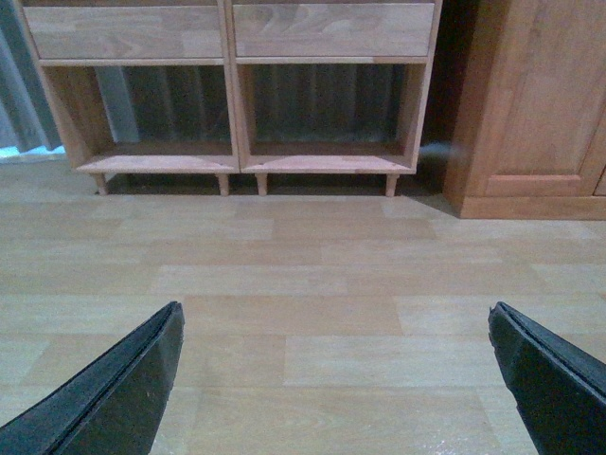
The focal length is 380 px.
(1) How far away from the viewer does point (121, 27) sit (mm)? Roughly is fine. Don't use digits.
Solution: one thousand fifty-five millimetres
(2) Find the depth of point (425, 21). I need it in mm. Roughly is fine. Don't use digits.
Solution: one thousand thirty-one millimetres
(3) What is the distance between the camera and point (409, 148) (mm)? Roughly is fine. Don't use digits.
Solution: one thousand three hundred thirteen millimetres
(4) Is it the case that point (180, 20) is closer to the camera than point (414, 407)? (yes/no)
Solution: no
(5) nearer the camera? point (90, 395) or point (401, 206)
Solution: point (90, 395)
